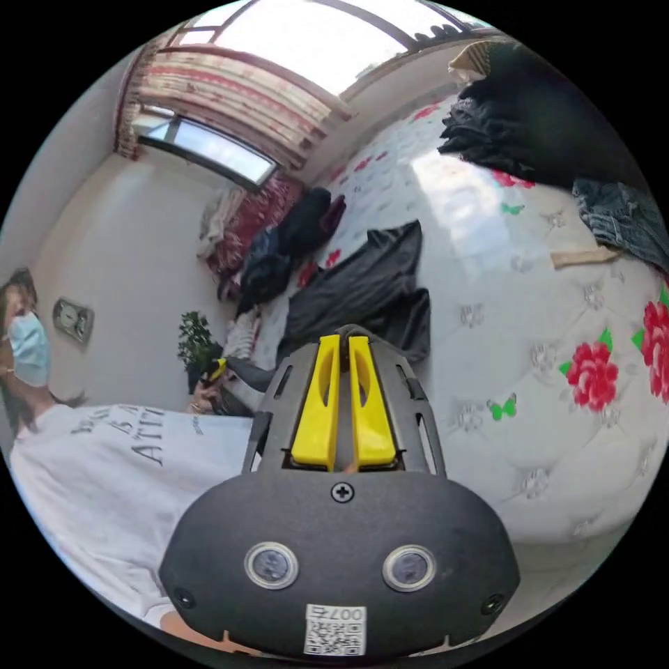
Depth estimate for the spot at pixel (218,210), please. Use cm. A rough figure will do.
The spot at pixel (218,210) sits about 161 centimeters away.
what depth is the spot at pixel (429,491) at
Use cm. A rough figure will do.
About 4 centimeters.
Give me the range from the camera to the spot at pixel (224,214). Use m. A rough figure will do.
About 1.58 meters from the camera.
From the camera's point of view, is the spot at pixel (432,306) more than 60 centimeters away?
no
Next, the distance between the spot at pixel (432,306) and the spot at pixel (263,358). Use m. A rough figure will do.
About 0.96 meters, straight-line.
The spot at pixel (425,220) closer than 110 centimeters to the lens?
yes
